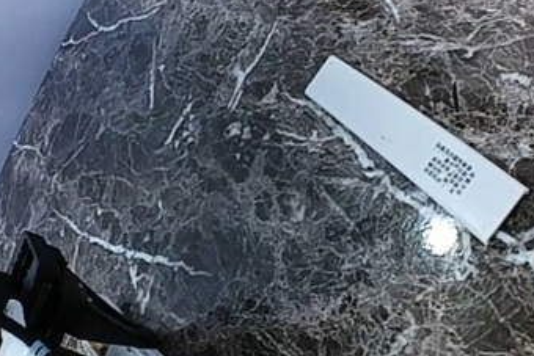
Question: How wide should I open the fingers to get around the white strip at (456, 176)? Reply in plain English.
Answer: About 1.1 inches, judging by the image.

